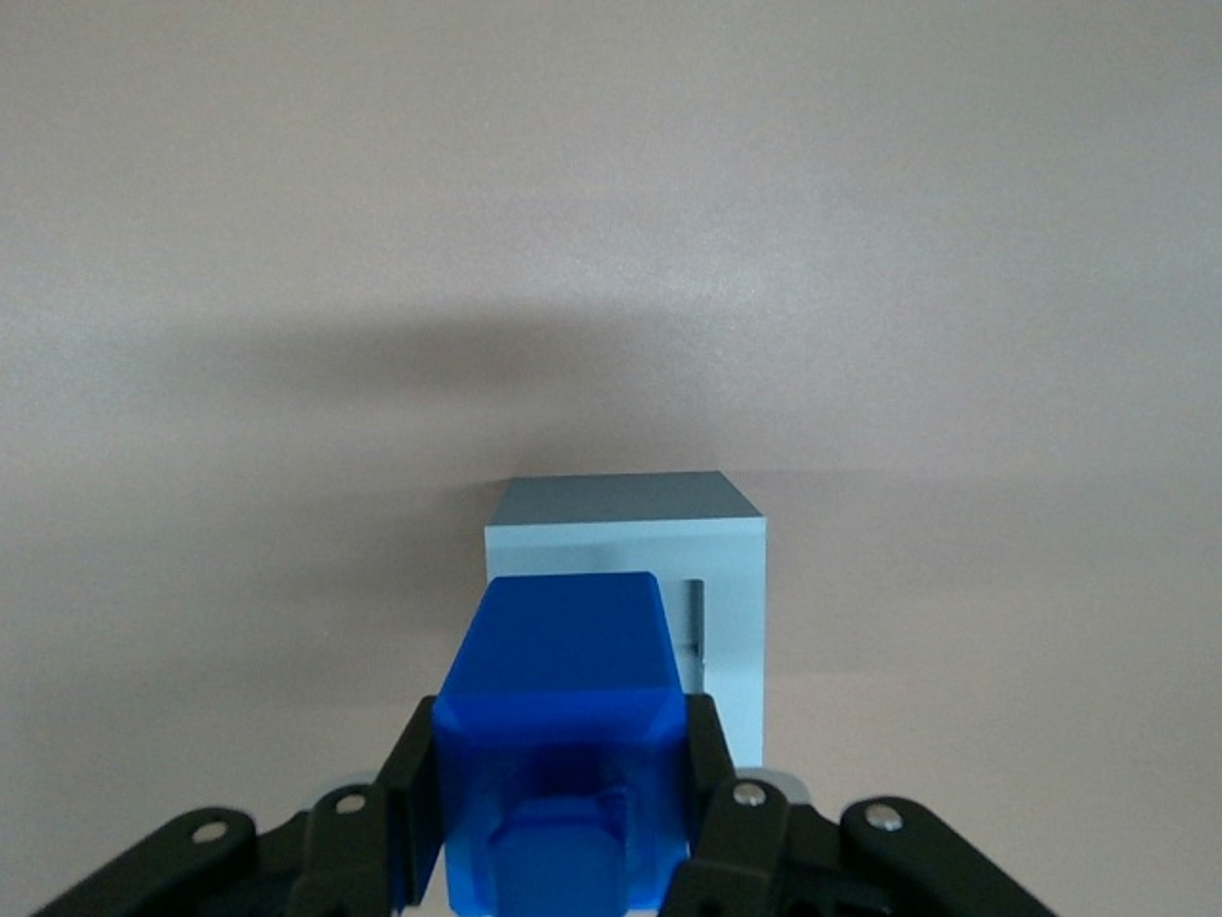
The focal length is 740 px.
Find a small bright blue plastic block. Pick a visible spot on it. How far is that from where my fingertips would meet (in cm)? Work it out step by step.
Where the fingertips would meet: pixel (573, 712), depth ≈ 15.5 cm
Small bright blue plastic block: pixel (562, 707), depth ≈ 13.1 cm
Ahead = object depth − fingertip depth = 13.1 − 15.5 = -2.4 cm
Right of the fingertips ≈ 0.0 cm
Down from the fingertips ≈ -0.9 cm
Straight-line distance = √(ahead² + right² + down²) = √((-2.4)² + 0.0² + (-0.9)²) = 2.6 cm
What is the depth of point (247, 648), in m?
0.32
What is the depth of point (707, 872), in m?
0.08
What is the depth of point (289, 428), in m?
0.30
